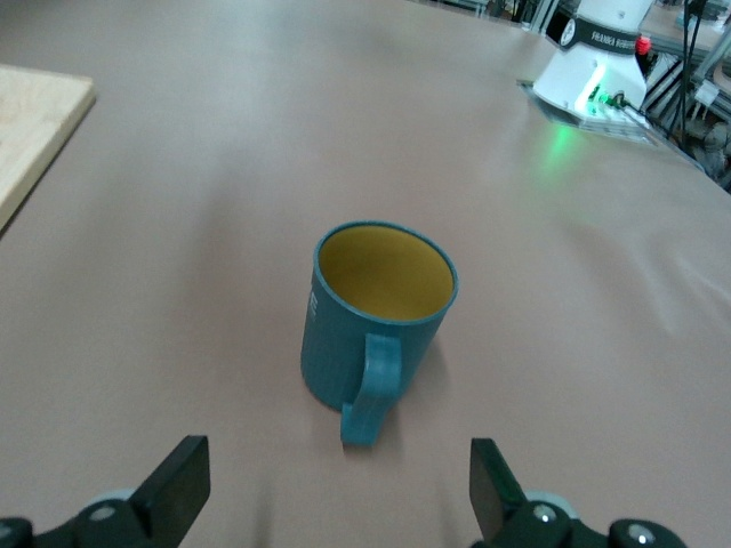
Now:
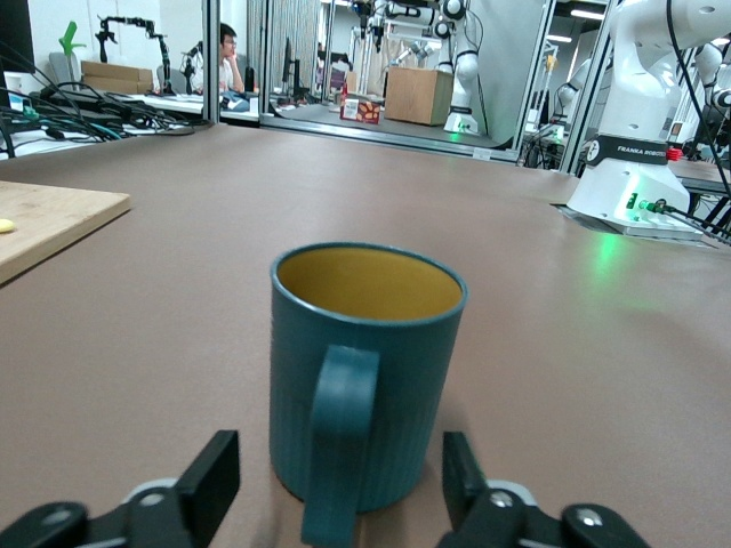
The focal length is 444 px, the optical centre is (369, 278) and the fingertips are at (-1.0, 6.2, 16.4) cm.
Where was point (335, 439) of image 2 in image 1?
[375, 399]
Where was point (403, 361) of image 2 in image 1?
[414, 337]
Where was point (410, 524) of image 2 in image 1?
[404, 426]
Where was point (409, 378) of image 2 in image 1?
[417, 347]
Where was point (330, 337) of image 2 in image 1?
[368, 328]
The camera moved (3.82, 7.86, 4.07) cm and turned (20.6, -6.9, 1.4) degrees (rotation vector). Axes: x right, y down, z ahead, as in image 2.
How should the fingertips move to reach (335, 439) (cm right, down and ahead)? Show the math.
Match in image 1: (375, 399)
Lens distortion: small
Without the rotation = (375, 399) rotated by (-20.6, 6.9, -1.4) degrees = (442, 601)
Disparity in y = 601 - 439 = 162 px
Pixels from centre = 601 - 278 = 323 px
Depth = (focal length * move down - pixels from centre * move ahead) / disparity = (444 * 7.86 - 323 * 4.07) / 162 = (3489.84 - 1314.61) / 162 = 2175.23 / 162 = 13.4 cm
Right of the camera = (x - centre x) * depth / focal length = (335 - 369) * 13.4 / 444 = -1.0 cm
Down from the camera = (y - centre y) * depth / focal length = (439 - 278) * 13.4 / 444 = 4.9 cm
From the fingertips = (right, down, depth) - fingertips = (-1.0, 4.9, 13.4) - (-1.0, 6.2, 16.4) = (0.0, -1.3, -3.0) cm
If I closed now, would that point be between the fingertips? maybe
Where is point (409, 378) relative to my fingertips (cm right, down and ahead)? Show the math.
Match in image 1: (417, 347)
Lens distortion: small
Without the rotation = (417, 347) rotated by (-20.6, 6.9, -1.4) degrees = (487, 530)
Disparity in y = 530 - 378 = 152 px
Pixels from centre = 530 - 278 = 252 px
Depth = (focal length * move down - pixels from centre * move ahead) / disparity = (444 * 7.86 - 252 * 4.07) / 152 = (3489.84 - 1025.64) / 152 = 2464.2 / 152 = 16.2 cm
Right of the camera = (x - centre x) * depth / focal length = (409 - 369) * 16.2 / 444 = 1.5 cm
Down from the camera = (y - centre y) * depth / focal length = (378 - 278) * 16.2 / 444 = 3.6 cm
From the fingertips = (right, down, depth) - fingertips = (1.5, 3.6, 16.2) - (-1.0, 6.2, 16.4) = (2.5, -2.6, -0.2) cm
If I closed now, would that point be between the fingertips? no
